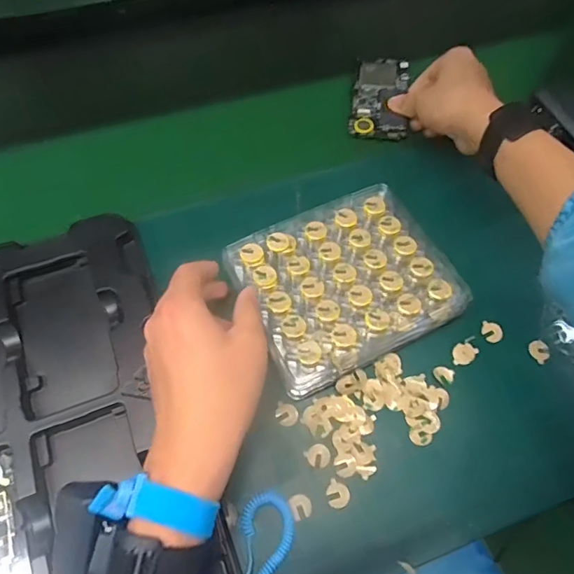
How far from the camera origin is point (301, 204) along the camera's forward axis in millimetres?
576

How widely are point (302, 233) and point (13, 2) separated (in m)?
0.953

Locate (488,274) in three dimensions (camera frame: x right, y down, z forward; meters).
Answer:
(0.212, -0.013, 0.493)

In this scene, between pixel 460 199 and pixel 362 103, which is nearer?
pixel 460 199

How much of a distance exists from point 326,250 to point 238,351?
143mm

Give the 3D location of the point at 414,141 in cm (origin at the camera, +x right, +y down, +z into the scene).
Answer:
(14.5, -16.5, 53.4)

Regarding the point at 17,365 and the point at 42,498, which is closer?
the point at 42,498

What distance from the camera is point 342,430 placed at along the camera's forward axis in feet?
1.257

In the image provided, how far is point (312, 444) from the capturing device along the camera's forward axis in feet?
1.243

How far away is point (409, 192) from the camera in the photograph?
0.534 m

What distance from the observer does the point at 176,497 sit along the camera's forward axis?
282 mm

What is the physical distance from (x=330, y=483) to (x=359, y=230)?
21.5cm

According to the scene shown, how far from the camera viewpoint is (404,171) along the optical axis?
540mm

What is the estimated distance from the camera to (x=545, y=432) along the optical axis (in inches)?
17.93

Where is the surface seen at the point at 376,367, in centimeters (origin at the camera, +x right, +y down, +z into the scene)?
(7.7, 6.9, 40.7)

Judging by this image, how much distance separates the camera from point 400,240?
426mm

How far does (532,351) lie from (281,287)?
23.3 cm

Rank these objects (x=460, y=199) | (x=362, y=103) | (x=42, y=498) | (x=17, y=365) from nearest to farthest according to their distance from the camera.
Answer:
(x=42, y=498)
(x=17, y=365)
(x=460, y=199)
(x=362, y=103)

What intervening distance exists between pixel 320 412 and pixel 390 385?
0.065 metres

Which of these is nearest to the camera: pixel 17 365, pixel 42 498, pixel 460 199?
pixel 42 498

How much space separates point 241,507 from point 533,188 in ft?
1.115

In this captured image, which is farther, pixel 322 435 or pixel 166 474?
pixel 322 435

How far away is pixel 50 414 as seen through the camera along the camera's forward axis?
379mm
